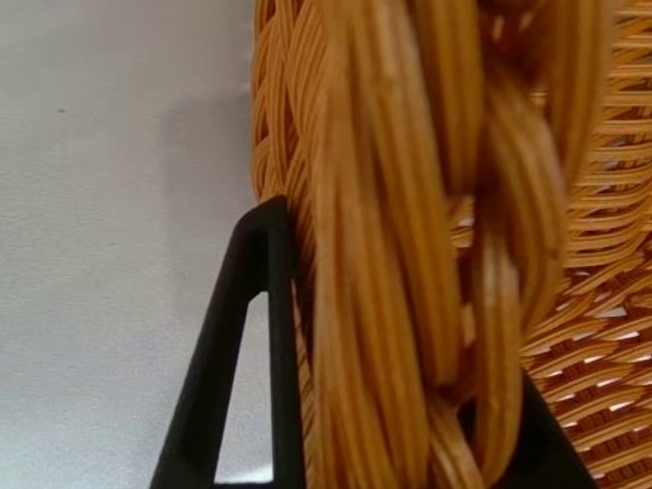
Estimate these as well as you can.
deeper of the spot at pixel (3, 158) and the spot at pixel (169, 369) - The spot at pixel (169, 369)
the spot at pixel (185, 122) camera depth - 6.3 inches
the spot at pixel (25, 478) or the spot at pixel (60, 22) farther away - The spot at pixel (25, 478)
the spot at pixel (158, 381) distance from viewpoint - 7.8 inches
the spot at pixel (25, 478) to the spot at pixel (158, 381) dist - 1.6 inches
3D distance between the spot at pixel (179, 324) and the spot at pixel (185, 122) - 2.1 inches
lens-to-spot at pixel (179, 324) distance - 7.5 inches
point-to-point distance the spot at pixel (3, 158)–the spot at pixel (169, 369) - 2.8 inches
